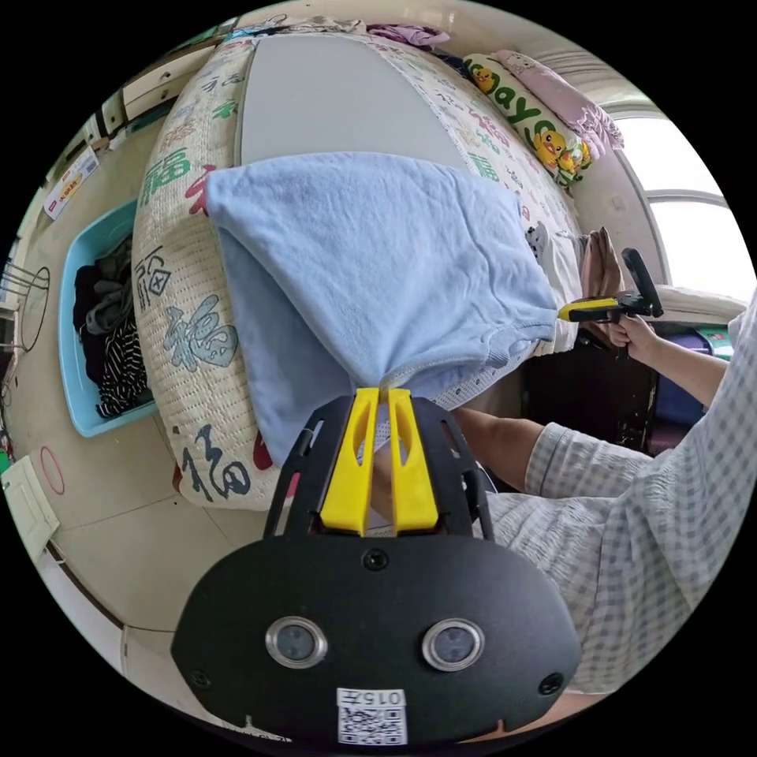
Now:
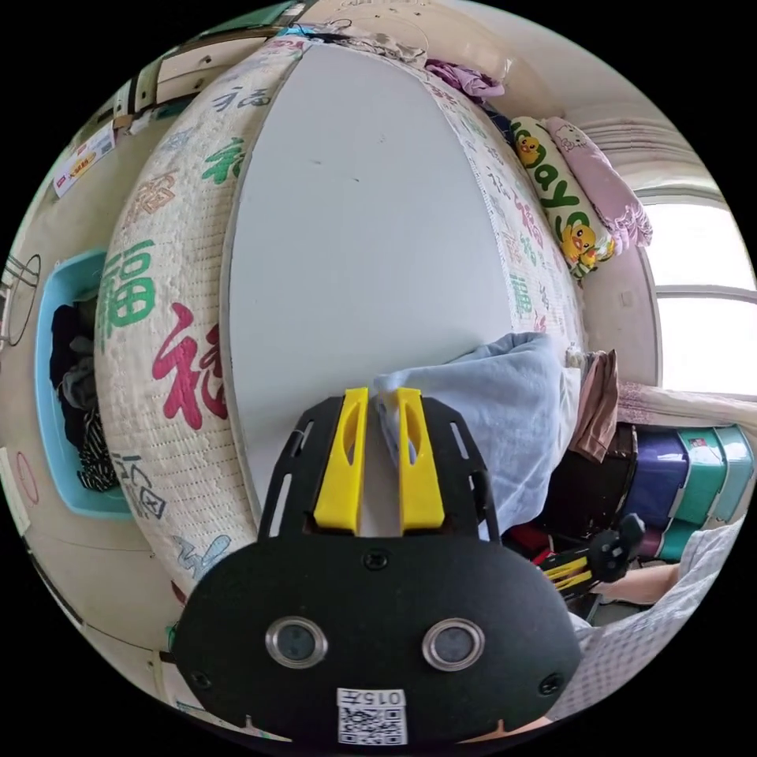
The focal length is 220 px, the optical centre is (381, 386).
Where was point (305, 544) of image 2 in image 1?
on the gripper
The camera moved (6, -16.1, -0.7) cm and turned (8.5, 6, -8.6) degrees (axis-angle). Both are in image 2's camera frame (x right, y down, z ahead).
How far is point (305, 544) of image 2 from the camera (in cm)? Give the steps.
Match in image 1: it moves with the camera, so can't triangulate
Estimated depth ≈ 4.8 cm
